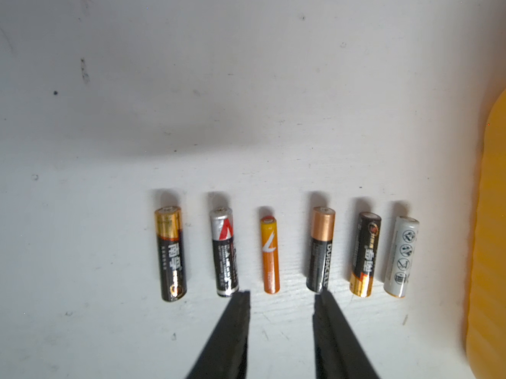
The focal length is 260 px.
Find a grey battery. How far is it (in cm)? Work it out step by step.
Position in the image: (406, 224)
Edges: (393, 295), (408, 217)
Size in pixels = sqrt((408 - 393)^2 + (295 - 217)^2) = 79 px
Actual size ≈ 5.0 cm
Distance from the camera = focal length * actual size / size in pixels = 260 * 5.0 / 79 = 16.5 cm
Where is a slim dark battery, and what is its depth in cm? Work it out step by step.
Position in the image: (169, 224)
Edges: (167, 206), (175, 300)
Size in pixels = sqrt((175 - 167)^2 + (300 - 206)^2) = 94 px
Actual size ≈ 5.0 cm
Distance from the camera = focal length * actual size / size in pixels = 260 * 5.0 / 94 = 13.8 cm
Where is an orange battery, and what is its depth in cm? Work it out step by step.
Position in the image: (268, 223)
Edges: (268, 216), (272, 293)
Size in pixels = sqrt((272 - 268)^2 + (293 - 216)^2) = 77 px
Actual size ≈ 4.5 cm
Distance from the camera = focal length * actual size / size in pixels = 260 * 4.5 / 77 = 15.2 cm
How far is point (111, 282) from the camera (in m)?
0.152
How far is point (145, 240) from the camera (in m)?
0.152
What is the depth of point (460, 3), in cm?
16.4
